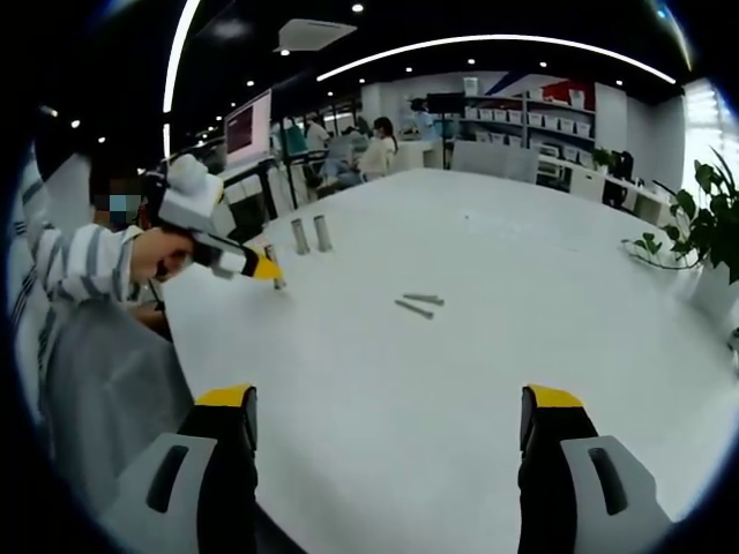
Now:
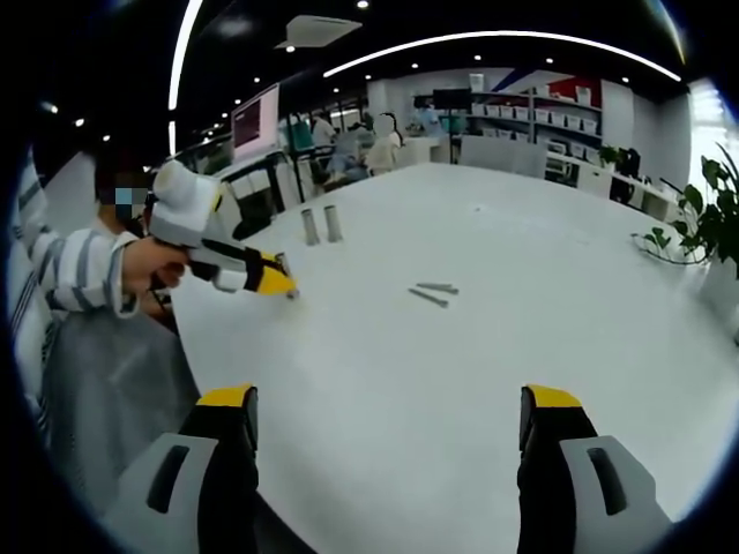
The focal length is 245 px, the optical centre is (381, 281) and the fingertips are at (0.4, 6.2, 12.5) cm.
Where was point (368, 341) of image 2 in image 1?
[357, 351]
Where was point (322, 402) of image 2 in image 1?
[314, 407]
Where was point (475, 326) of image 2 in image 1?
[461, 336]
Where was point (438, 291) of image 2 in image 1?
[424, 303]
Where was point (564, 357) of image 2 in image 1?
[552, 364]
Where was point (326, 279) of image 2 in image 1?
[316, 289]
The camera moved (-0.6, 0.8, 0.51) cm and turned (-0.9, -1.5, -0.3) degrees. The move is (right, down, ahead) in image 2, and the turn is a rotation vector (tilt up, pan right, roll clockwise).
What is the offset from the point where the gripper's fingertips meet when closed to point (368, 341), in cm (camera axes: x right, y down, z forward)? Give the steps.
Same point in image 1: (357, 351)
Lens distortion: small
Without the rotation = (357, 351) rotated by (0.9, 1.5, 0.3) degrees = (363, 347)
Shift in y = 347 - 341 = 6 px, too small to triangulate
Depth by eye ≈ 23.9 cm
Right of the camera = (x - centre x) * depth / focal length = (368 - 381) * 23.9 / 245 = -1.3 cm
Down from the camera = (y - centre y) * depth / focal length = (341 - 281) * 23.9 / 245 = 5.9 cm
From the fingertips = (right, down, depth) - fingertips = (-1.3, 5.9, 23.9) - (0.4, 6.2, 12.5) = (-1.7, -0.3, 11.4) cm
If I closed now, would that point be between the fingertips? no
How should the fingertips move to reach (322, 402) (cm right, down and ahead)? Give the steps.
Same point in image 1: (314, 407)
Lens distortion: too large to triangulate
Depth by eye ≈ 18.6 cm
Right of the camera ≈ -5.0 cm
Down from the camera ≈ 10.2 cm
From the fingertips = (right, down, depth) - fingertips = (-5.0, 10.2, 18.6) - (0.4, 6.2, 12.5) = (-5.4, 4.0, 6.1) cm
If I closed now, would that point be between the fingertips? no
